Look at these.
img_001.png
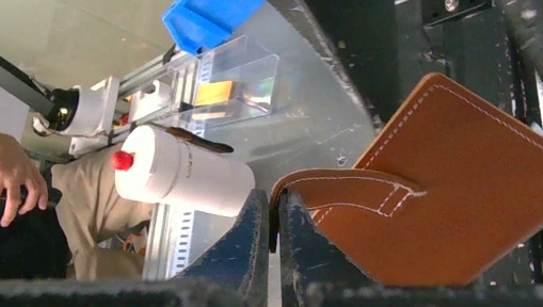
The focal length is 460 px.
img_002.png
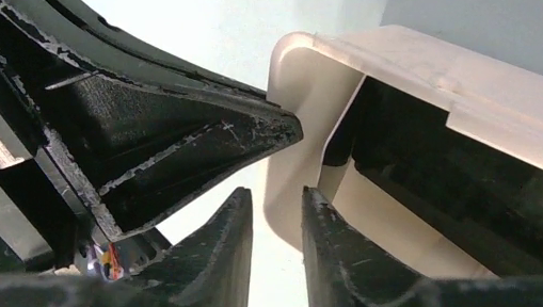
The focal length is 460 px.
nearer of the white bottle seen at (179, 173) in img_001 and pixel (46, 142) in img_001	the white bottle seen at (179, 173) in img_001
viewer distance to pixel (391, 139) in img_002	20.3 cm
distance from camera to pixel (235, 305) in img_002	10.0 cm
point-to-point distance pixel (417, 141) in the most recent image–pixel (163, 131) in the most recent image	10.6 cm
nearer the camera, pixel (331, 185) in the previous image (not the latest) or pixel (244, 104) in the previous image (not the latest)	pixel (331, 185) in the previous image (not the latest)
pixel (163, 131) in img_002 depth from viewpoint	15.8 cm
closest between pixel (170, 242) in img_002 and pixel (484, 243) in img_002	pixel (484, 243) in img_002
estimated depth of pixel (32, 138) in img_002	13.0 cm
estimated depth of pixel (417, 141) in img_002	19.6 cm
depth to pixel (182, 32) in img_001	73.8 cm
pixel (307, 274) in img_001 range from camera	7.9 cm
